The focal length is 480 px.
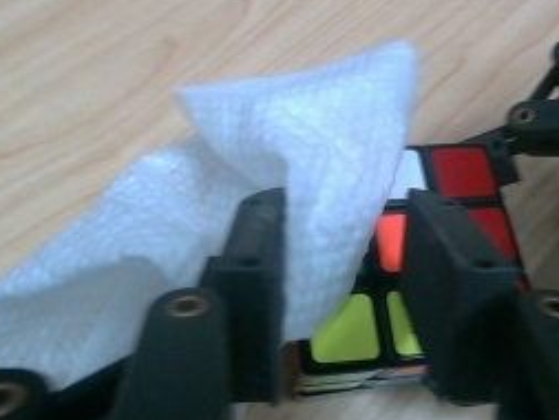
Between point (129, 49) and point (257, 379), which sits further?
point (129, 49)

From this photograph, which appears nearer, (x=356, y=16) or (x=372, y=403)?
(x=372, y=403)

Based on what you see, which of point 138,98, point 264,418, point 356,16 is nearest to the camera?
point 264,418

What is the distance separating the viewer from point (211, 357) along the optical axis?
6.0 centimetres

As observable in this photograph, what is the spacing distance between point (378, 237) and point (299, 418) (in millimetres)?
74

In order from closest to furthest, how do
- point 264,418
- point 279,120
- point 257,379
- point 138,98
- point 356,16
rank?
point 257,379 → point 279,120 → point 264,418 → point 138,98 → point 356,16

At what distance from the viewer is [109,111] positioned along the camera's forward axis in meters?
0.197

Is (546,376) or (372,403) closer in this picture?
(546,376)

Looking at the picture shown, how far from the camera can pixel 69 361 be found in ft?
0.421

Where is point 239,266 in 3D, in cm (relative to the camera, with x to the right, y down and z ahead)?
(-0.6, 0.9, 7.4)

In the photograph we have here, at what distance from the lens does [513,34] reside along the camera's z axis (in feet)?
0.733

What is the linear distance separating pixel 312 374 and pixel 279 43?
0.524 feet

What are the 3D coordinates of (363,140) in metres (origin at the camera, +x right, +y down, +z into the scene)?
(0.018, -0.015, 0.103)

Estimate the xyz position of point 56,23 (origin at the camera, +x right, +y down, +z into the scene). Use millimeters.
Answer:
(-99, -83, 217)

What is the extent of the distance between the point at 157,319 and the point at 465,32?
8.37 inches

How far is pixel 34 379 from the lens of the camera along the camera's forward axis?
0.200 feet

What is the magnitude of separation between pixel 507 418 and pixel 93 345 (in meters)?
0.101

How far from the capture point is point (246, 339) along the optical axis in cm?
7.6

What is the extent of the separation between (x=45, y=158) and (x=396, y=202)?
0.463ft

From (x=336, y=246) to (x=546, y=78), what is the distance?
9.3cm

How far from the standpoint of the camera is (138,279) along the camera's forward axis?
4.74 inches

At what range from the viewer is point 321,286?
0.317 ft

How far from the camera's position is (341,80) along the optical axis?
0.111 m
